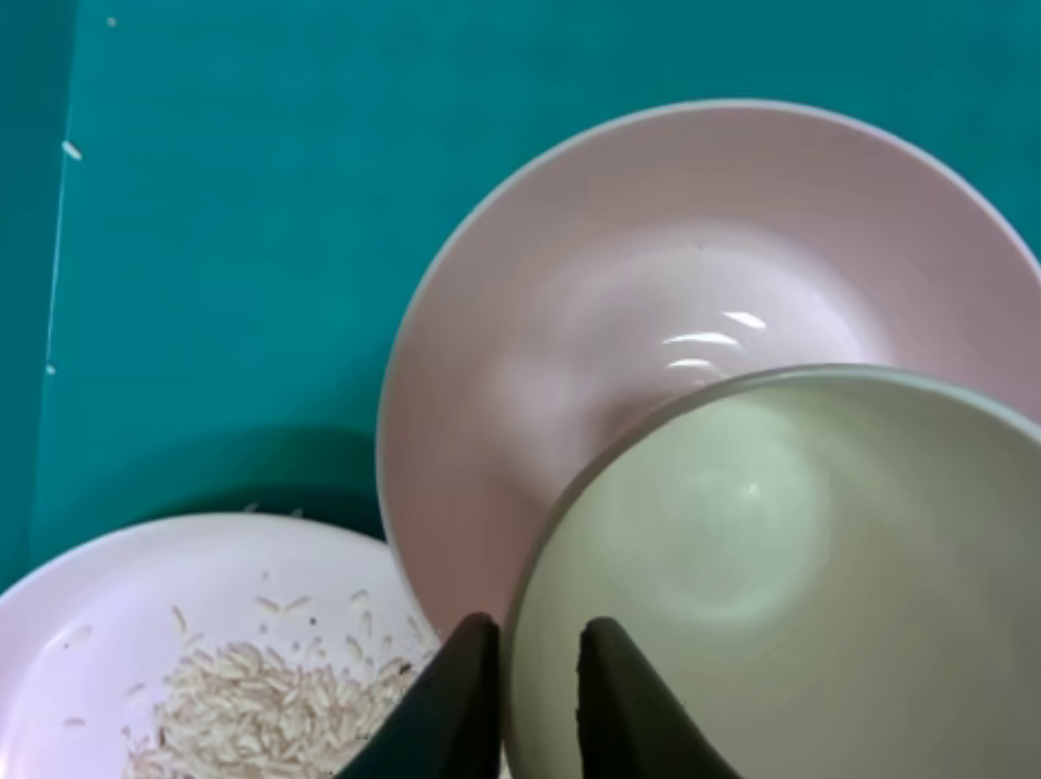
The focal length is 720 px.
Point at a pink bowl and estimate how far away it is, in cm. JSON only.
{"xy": [632, 311], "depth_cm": 15.3}
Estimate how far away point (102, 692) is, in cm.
17.6
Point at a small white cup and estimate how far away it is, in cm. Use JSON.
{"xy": [841, 617], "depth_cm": 13.1}
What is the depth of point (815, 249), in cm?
14.2
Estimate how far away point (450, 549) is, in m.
0.133
